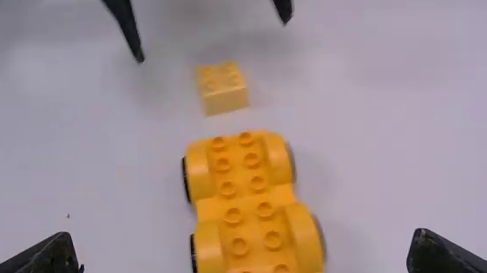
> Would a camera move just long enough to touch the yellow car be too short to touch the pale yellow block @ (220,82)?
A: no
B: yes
B: yes
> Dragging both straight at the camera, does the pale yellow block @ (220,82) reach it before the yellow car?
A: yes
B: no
B: no
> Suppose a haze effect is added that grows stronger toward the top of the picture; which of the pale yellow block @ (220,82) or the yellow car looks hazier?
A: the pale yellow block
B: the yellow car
A: the pale yellow block
